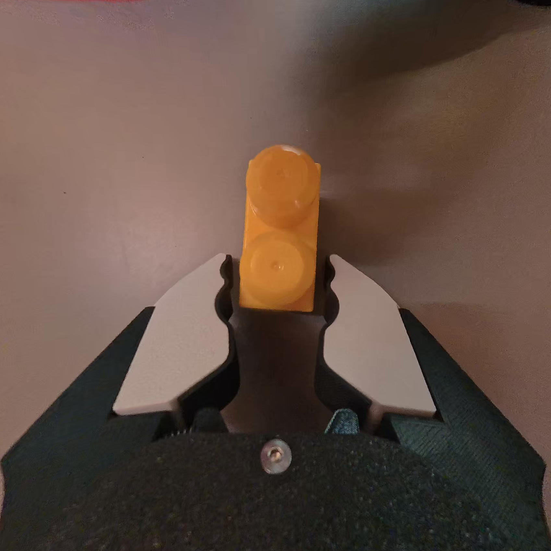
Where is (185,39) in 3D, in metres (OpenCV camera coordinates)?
(-0.053, -0.141, 0.158)

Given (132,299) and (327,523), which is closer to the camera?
(327,523)

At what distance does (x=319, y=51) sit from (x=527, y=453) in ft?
0.815

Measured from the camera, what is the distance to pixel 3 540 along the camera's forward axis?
0.139 ft

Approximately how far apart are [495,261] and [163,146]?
20.0 centimetres

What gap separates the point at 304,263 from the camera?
90 millimetres

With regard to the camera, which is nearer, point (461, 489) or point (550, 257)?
point (461, 489)

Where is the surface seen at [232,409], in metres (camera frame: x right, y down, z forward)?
(-0.023, 0.073, 0.142)

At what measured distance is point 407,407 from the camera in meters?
0.061

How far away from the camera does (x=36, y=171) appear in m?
0.154

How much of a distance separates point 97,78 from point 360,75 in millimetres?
156

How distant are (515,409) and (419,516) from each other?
0.146 meters

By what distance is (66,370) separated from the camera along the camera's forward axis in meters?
0.146

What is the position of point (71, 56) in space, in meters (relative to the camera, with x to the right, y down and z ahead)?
(-0.122, -0.131, 0.159)

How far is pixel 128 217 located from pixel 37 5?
0.471 ft

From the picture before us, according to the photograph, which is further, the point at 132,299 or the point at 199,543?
the point at 132,299

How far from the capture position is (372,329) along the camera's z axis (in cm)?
8.3

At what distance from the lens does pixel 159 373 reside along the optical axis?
6.9 centimetres

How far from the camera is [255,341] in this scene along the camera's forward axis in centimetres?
14.4

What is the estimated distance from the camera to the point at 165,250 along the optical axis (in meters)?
0.149

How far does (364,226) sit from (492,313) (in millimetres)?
84
